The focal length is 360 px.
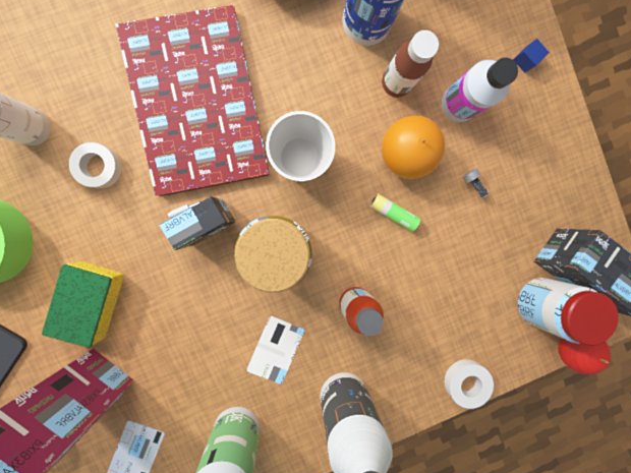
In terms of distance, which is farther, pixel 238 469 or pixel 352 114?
pixel 352 114

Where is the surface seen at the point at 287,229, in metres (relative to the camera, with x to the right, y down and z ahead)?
(-0.028, -0.007, 0.356)

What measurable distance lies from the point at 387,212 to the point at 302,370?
0.257 metres

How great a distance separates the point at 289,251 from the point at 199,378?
0.276 metres

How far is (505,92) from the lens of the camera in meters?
0.428

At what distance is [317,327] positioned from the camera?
514 mm

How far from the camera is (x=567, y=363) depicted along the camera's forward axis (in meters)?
0.507

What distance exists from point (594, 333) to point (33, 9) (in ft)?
2.693

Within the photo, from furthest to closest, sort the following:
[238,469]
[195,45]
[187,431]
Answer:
1. [187,431]
2. [195,45]
3. [238,469]

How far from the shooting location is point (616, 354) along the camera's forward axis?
1.313m

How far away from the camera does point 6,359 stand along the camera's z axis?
0.481 meters

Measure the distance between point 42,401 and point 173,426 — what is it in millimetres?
185

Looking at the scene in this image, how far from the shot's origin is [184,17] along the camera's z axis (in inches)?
18.46

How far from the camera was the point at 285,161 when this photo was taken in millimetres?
496

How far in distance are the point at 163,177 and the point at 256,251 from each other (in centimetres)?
21.0

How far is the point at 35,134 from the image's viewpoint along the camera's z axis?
45.7 cm

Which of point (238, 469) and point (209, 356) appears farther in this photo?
point (209, 356)

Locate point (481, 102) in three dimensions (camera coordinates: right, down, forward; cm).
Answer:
(20.2, -16.3, 43.5)

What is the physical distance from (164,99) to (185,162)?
0.085 meters

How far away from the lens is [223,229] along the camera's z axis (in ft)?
1.638

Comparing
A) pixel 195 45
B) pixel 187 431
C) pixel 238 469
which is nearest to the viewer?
pixel 238 469

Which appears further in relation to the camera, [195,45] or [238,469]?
[195,45]

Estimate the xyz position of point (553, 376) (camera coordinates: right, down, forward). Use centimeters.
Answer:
(86.8, 51.3, 130.1)
